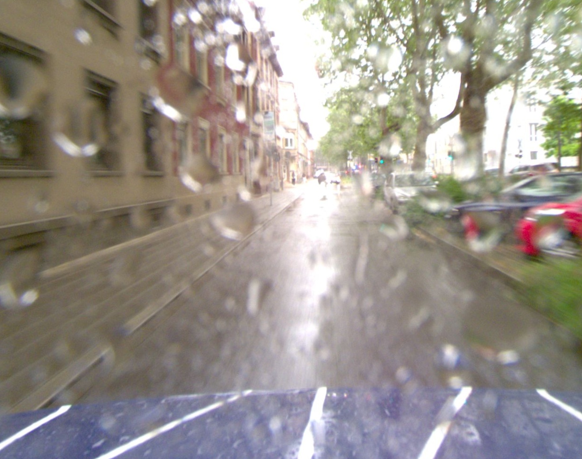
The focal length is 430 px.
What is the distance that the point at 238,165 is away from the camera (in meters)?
21.5

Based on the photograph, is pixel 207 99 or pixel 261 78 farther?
pixel 261 78

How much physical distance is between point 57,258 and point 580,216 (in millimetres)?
8087

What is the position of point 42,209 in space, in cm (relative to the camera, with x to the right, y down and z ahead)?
(-387, -36, 708)

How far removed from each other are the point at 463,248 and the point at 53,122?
736 centimetres

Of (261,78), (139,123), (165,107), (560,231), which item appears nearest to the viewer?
(560,231)

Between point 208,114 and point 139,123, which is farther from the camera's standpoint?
point 208,114

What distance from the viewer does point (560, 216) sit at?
590 cm

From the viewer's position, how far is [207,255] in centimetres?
898

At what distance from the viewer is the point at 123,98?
31.4ft

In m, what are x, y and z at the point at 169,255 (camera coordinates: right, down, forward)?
(-2.40, 0.47, 9.00)

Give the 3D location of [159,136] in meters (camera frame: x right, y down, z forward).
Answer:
(-3.49, -2.54, 11.62)

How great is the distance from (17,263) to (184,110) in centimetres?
793

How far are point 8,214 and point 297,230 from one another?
7.51m

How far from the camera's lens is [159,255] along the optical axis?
903 centimetres

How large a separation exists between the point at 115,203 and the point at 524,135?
59491mm

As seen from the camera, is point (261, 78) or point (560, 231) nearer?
point (560, 231)

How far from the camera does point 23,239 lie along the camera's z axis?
654 centimetres

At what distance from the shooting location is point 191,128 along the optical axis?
46.1ft

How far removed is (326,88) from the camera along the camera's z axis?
3398cm

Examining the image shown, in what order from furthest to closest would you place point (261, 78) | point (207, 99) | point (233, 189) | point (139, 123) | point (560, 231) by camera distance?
point (261, 78) → point (233, 189) → point (207, 99) → point (139, 123) → point (560, 231)

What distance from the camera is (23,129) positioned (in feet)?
22.3

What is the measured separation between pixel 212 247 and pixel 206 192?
6.46 m
